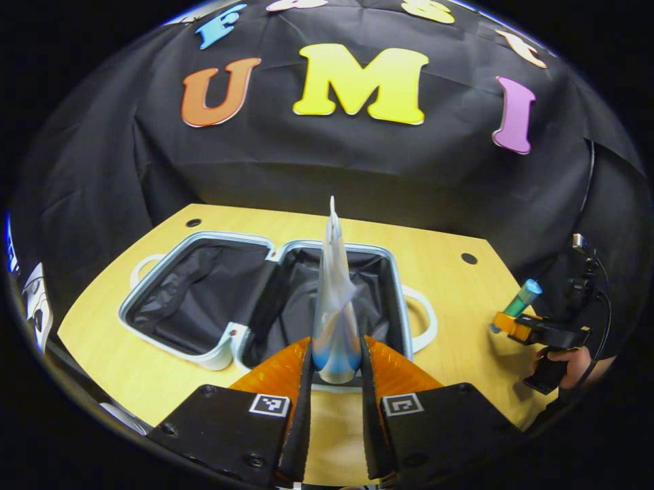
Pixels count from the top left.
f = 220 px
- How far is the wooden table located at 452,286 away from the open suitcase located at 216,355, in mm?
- Roughly 479 millimetres.
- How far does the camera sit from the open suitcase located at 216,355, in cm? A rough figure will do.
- Roughly 23 centimetres.
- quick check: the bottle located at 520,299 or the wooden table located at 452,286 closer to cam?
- That's the bottle.
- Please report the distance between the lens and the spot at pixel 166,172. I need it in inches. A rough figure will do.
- 24 inches, roughly.
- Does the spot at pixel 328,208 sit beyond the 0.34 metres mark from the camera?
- yep
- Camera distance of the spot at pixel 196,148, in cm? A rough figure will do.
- It's roughly 56 centimetres from the lens.
